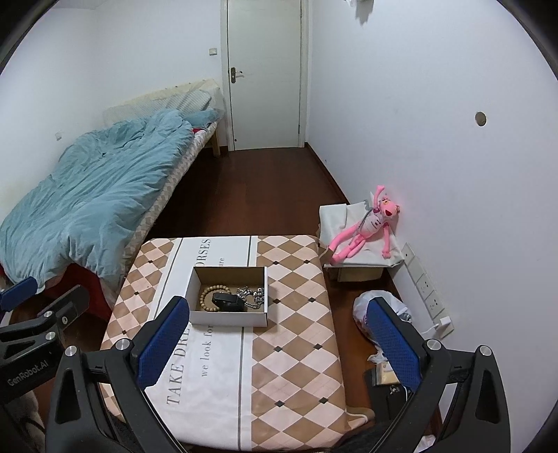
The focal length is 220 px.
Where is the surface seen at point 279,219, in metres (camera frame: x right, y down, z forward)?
(0.019, -0.120, 1.475)

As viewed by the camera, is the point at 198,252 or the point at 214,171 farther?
the point at 214,171

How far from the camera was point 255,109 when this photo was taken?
85.29 inches

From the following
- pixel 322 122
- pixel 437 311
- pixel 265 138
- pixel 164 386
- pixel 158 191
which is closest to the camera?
pixel 164 386

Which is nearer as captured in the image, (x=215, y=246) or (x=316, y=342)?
(x=316, y=342)

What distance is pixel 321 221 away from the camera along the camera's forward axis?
1165mm

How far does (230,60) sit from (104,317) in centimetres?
250.4

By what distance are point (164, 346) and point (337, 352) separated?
41.8 centimetres

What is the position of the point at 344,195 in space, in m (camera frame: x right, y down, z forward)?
(0.509, -0.314, 1.550)

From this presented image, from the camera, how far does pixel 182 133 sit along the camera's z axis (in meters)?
1.286

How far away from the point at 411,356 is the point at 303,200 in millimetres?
1628

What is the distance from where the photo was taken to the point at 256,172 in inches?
79.65

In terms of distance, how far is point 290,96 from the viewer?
208.4 cm

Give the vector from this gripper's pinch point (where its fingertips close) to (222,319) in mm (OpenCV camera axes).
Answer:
(-114, 135, 289)

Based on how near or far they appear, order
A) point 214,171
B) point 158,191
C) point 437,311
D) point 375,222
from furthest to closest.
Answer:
point 214,171
point 375,222
point 158,191
point 437,311

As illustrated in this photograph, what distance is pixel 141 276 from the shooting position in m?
0.539

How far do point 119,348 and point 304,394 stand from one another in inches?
15.54

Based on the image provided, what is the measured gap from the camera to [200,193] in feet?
5.705

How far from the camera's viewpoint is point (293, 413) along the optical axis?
0.995ft

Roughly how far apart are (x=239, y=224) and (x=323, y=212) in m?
0.580

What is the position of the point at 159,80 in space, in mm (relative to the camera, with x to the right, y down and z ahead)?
(-1355, -1806, 1701)

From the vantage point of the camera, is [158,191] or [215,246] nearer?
[215,246]

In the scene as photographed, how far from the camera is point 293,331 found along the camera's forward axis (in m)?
0.440

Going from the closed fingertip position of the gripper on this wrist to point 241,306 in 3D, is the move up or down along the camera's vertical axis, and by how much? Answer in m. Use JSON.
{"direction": "down", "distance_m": 0.117}

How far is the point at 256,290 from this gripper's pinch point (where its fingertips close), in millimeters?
403

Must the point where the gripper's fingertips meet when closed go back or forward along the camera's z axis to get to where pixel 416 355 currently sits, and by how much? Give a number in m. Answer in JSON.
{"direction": "back", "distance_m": 0.069}

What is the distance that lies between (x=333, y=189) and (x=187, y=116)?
154.3cm
